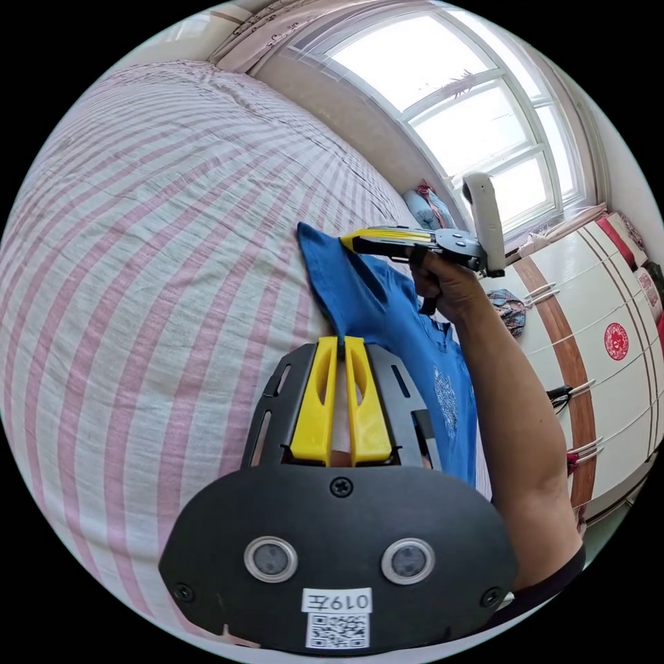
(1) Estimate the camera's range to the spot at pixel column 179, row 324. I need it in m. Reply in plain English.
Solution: In camera coordinates, the spot at pixel column 179, row 324 has a depth of 0.116 metres.
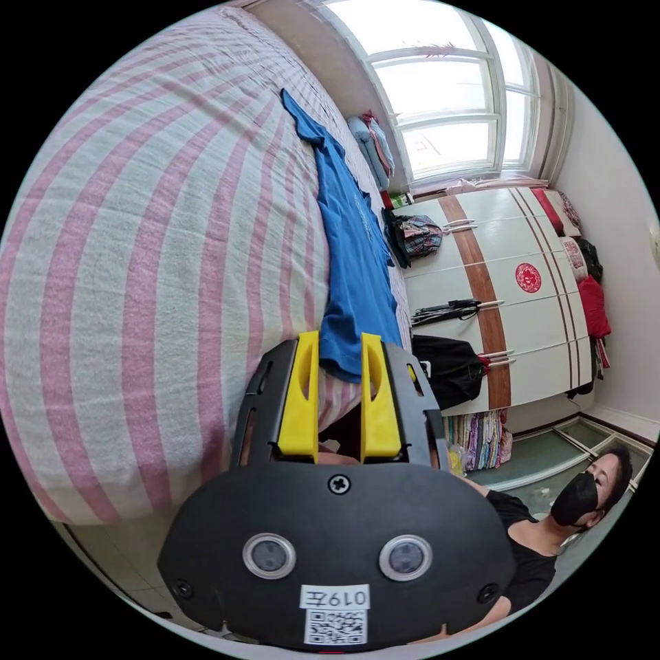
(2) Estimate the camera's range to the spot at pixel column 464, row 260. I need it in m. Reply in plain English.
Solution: In camera coordinates, the spot at pixel column 464, row 260 has a depth of 1.918 metres.
